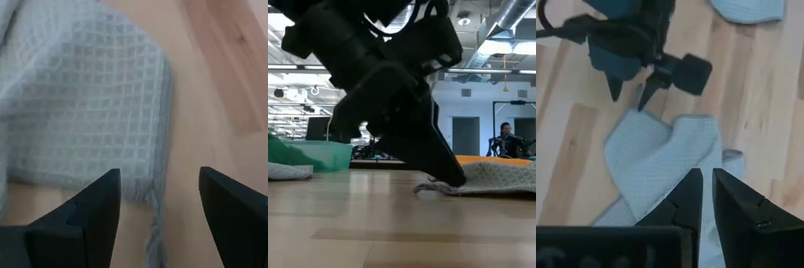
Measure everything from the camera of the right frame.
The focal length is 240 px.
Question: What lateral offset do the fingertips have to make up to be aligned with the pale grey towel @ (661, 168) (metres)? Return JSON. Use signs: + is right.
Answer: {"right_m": -0.046}

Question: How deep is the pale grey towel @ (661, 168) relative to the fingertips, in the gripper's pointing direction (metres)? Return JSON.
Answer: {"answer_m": 0.232}

